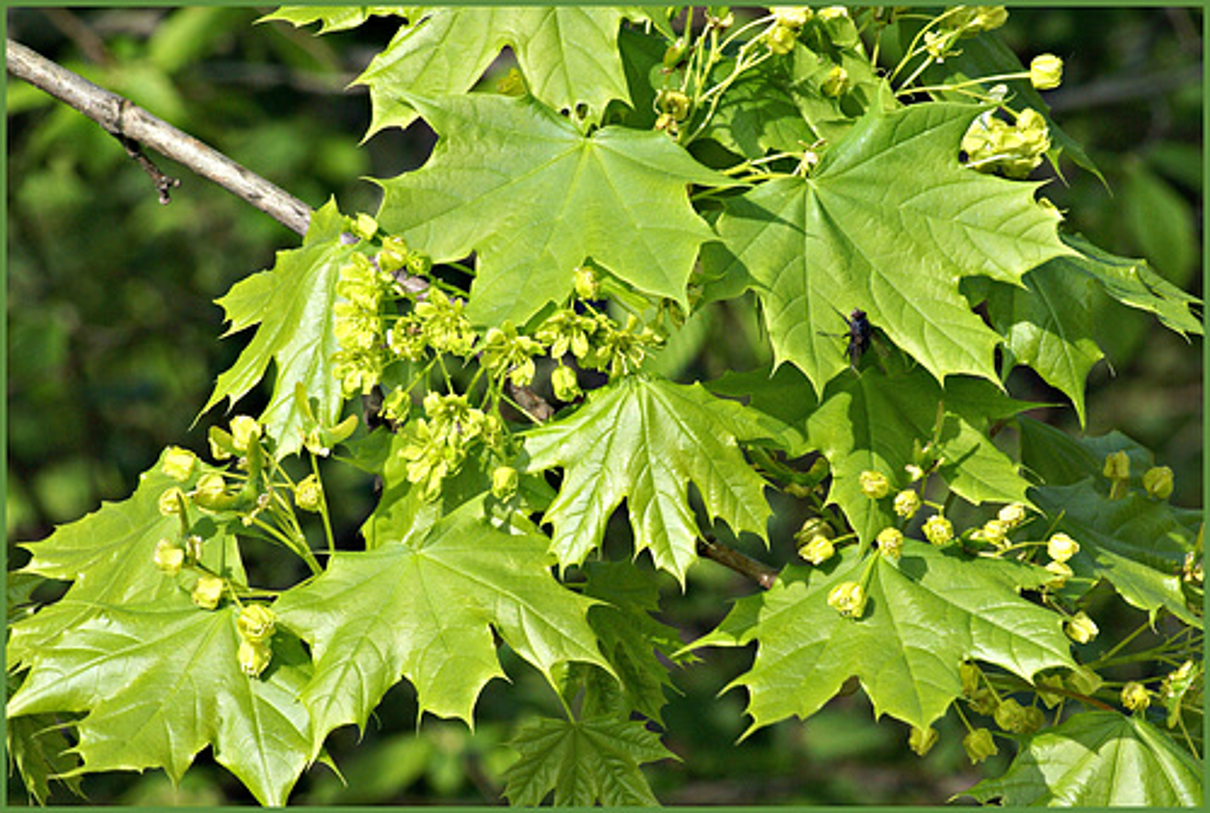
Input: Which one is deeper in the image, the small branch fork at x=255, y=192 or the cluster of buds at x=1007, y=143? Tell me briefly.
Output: The small branch fork.
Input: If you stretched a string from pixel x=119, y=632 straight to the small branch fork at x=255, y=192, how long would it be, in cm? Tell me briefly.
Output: Around 16.1 cm.
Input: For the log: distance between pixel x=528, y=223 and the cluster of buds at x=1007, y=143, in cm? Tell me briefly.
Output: Just about 14.1 cm.
